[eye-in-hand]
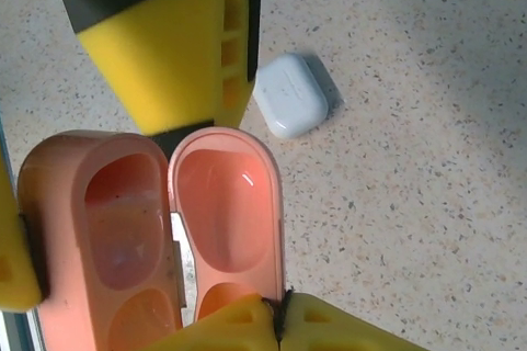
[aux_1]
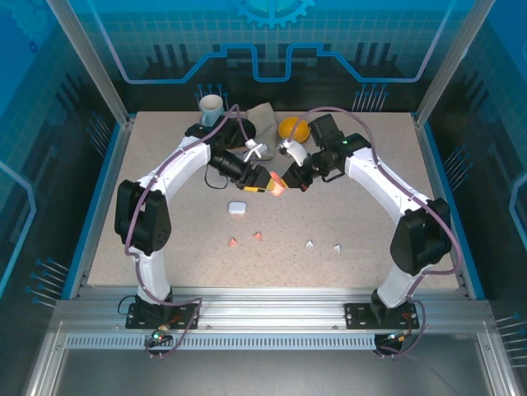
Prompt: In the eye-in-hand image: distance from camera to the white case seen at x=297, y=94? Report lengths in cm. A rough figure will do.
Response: Around 29 cm.

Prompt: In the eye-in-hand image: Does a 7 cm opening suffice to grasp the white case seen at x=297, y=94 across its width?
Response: Yep.

